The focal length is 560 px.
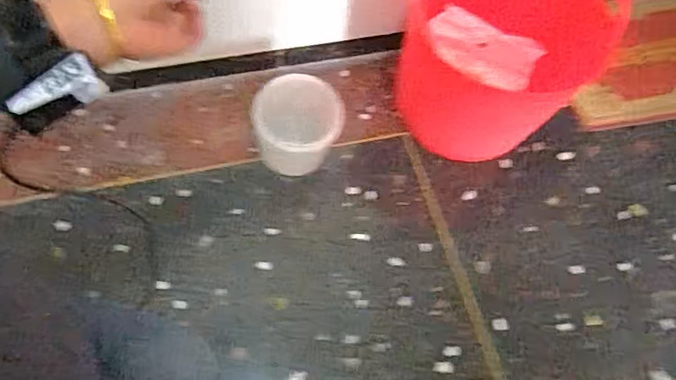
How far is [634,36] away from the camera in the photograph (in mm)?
1814

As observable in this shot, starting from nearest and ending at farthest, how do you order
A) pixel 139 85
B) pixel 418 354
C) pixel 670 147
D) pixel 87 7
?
pixel 87 7 → pixel 418 354 → pixel 139 85 → pixel 670 147

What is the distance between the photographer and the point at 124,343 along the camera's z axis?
3.994 feet

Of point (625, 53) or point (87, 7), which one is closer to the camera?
point (87, 7)

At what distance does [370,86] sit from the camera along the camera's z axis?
154.0 centimetres

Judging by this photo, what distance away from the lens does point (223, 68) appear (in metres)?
1.477

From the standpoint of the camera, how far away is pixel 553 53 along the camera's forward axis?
4.685 feet

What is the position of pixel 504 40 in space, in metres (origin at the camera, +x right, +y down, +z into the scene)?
(0.420, -0.388, 1.433)

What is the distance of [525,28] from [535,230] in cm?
51.1

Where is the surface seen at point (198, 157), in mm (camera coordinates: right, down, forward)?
(-366, -87, 1418)

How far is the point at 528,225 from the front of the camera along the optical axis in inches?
58.48

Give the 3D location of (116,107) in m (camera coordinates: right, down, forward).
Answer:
(-0.587, -0.219, 1.413)

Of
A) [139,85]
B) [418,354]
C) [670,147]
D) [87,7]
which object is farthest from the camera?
[670,147]

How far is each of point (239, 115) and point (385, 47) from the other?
0.462m

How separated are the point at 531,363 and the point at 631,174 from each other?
1.987ft

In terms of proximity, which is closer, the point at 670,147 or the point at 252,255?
the point at 252,255

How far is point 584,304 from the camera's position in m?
1.414

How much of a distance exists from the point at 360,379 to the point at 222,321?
32.8cm

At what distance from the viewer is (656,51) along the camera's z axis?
5.624ft

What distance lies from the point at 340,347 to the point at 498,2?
0.903m

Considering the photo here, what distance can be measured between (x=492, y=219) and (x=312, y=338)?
0.554 metres

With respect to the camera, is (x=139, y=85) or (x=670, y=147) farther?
(x=670, y=147)

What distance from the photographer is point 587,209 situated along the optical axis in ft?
4.975
